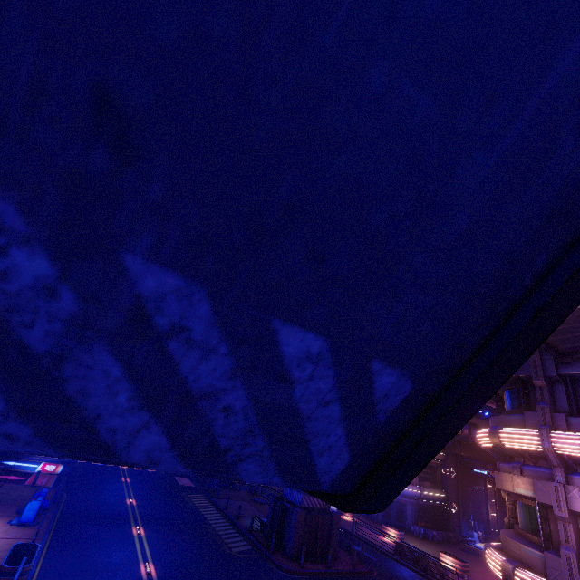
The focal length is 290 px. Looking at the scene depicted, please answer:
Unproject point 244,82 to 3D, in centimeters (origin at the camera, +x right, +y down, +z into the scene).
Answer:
(-9, -43, 60)

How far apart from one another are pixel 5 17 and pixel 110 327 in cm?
62

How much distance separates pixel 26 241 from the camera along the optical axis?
63cm

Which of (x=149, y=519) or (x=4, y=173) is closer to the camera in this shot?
(x=4, y=173)

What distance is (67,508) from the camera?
20.0 m

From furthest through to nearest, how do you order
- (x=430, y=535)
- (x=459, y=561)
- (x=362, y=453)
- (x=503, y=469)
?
(x=430, y=535), (x=459, y=561), (x=503, y=469), (x=362, y=453)

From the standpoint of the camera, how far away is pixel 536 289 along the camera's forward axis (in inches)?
41.3

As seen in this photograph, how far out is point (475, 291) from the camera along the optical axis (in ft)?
3.27

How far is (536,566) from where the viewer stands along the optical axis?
34.5 ft

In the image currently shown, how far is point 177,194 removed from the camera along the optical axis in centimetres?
66

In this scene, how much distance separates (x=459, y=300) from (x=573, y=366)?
15.6 meters

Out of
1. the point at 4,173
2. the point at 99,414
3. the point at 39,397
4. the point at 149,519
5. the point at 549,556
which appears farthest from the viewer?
the point at 149,519

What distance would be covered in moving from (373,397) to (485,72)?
3.39 feet

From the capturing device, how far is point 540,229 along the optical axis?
37.3 inches

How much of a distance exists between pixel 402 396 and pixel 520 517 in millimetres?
17617

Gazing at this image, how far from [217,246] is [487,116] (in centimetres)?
77

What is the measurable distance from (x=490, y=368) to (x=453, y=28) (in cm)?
106

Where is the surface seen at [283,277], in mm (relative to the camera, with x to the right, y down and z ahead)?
(-19, -34, 809)

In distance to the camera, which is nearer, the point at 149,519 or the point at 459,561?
the point at 149,519

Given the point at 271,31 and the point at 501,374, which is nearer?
the point at 271,31

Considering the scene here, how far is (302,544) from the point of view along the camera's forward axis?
20.1 metres

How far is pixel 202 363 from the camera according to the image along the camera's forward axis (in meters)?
0.87

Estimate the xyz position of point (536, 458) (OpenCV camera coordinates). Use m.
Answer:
(10.00, 6.83, 11.79)
